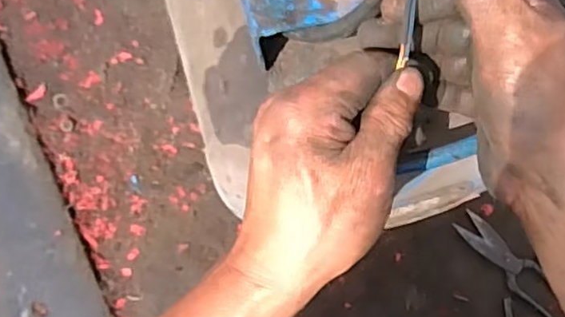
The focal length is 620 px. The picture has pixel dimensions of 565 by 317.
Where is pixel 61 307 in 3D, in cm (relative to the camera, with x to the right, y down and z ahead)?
(-21.6, 15.6, 70.2)

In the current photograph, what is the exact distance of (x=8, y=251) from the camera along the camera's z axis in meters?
0.712

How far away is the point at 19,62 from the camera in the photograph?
0.760 meters

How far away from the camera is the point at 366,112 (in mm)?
285

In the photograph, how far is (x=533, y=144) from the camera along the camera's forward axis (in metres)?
0.239

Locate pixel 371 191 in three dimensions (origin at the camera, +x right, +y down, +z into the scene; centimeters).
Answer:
(4.0, 1.4, 27.0)

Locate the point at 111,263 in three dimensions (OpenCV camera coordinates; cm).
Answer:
(-17.2, 11.4, 71.7)

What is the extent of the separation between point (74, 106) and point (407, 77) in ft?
1.784

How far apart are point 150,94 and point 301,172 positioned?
1.736 ft

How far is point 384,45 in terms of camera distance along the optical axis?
0.309 meters

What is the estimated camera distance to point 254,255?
0.934 ft

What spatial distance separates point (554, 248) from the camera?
262mm

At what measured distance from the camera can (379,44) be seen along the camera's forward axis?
0.310m

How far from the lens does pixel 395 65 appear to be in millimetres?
291
